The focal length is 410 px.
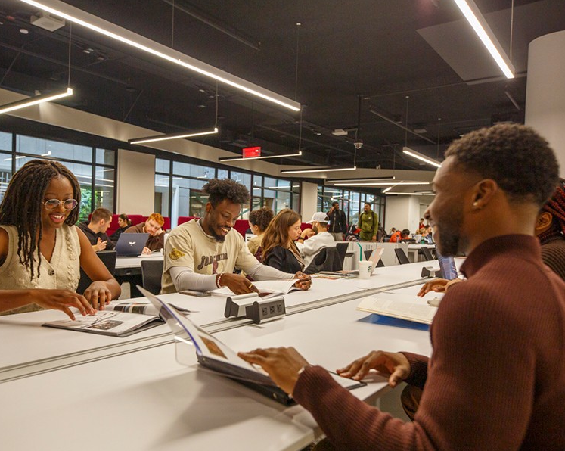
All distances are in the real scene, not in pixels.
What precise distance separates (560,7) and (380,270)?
3.69 m

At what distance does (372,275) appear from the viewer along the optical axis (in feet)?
11.0

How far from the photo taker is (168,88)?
849 cm

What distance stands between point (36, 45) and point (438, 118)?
855 cm

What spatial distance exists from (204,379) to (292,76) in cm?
705

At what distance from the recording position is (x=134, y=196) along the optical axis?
10667 mm

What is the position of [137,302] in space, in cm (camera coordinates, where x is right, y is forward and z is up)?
(-65, 186, -35)

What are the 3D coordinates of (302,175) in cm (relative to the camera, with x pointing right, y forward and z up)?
(76, 1587, 193)

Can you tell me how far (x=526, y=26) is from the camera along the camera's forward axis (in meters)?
5.01

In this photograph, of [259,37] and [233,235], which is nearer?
[233,235]

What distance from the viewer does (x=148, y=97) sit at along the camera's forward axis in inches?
361

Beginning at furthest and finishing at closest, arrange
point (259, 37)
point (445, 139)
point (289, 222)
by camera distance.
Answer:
point (445, 139) → point (259, 37) → point (289, 222)

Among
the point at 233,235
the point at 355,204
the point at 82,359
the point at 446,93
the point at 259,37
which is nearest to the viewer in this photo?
the point at 82,359

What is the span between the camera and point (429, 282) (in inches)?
94.7

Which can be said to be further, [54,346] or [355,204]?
[355,204]

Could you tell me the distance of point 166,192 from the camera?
11957 millimetres

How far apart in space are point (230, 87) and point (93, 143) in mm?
4037

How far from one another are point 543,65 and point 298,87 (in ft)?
14.4

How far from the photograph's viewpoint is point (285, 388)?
0.88 metres

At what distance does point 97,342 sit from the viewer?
1.33 meters

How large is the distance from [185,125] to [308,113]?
366cm

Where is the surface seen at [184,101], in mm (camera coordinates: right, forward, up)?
(-2213, 9353, 2805)

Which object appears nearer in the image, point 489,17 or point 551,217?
point 551,217
